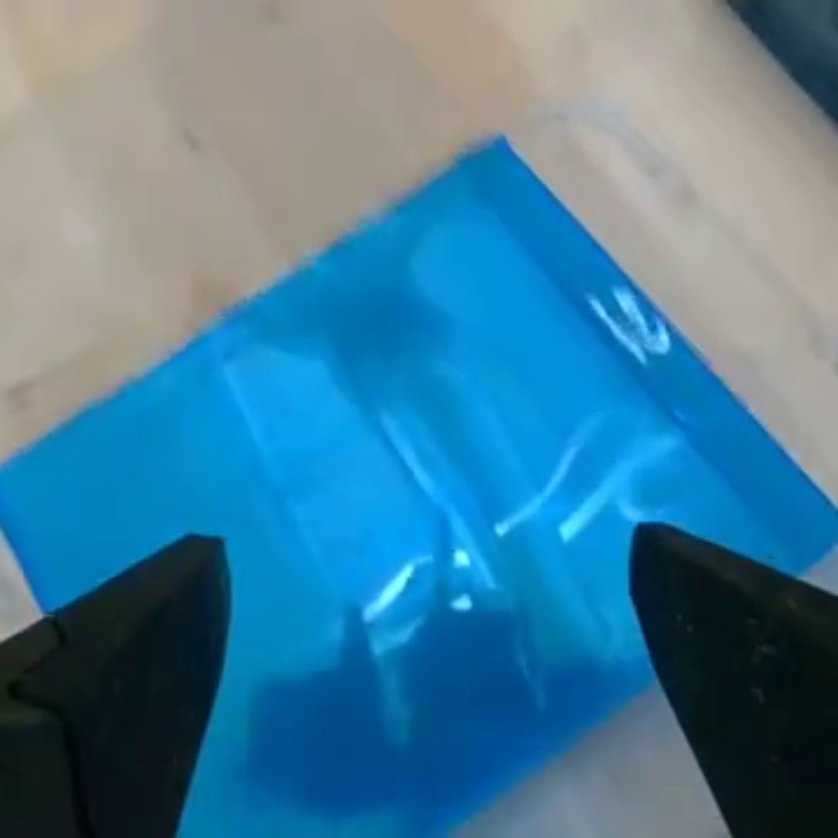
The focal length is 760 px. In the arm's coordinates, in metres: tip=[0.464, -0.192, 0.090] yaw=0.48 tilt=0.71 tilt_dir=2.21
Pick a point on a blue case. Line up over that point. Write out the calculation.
Blue case: pixel (406, 524)
Spot straight below the gripper: (452, 607)
Error right in the image ≈ -0.011 m
Error up in the image ≈ 0.020 m
Image right, in the arm's axes = (cos(yaw), sin(yaw)) = (cos(0.48), sin(0.48)) = (0.887, 0.462)
Image up, in the arm's axes = (-sin(yaw), cos(yaw)) = (-0.462, 0.887)
Move = error right · image right + error up · image up = -0.011 · (0.887, 0.462) + 0.020 · (-0.462, 0.887) = (-0.019, 0.013) m
Target = tip + move = (0.464, -0.192) + (-0.019, 0.013) = (0.445, -0.179) m
Distance to move = √((-0.019)² + 0.013²) = 0.023 m
Lined up before the move (within 0.02 m)? 0.023 ≥ 0.02, so no
